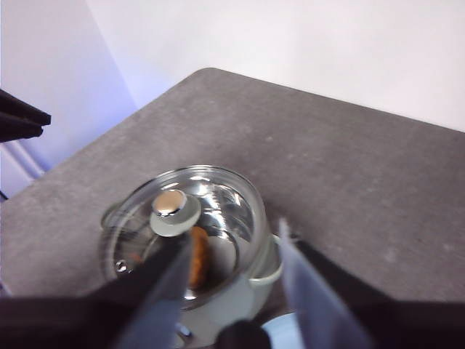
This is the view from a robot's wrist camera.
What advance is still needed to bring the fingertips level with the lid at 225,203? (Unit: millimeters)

362

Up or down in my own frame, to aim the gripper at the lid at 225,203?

down

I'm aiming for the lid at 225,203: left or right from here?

left

